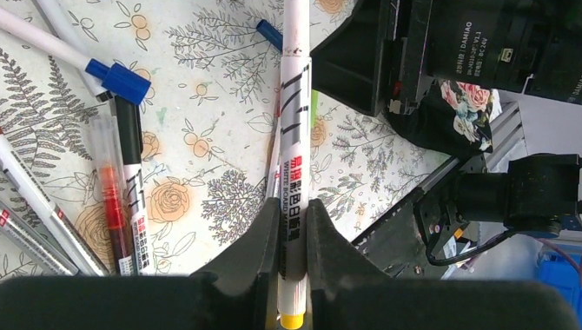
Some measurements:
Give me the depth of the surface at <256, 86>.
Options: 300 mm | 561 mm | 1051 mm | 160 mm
300 mm
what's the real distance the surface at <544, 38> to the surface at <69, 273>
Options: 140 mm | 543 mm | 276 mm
276 mm
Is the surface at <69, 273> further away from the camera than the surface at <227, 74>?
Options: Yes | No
No
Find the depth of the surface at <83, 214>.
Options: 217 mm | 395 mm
217 mm
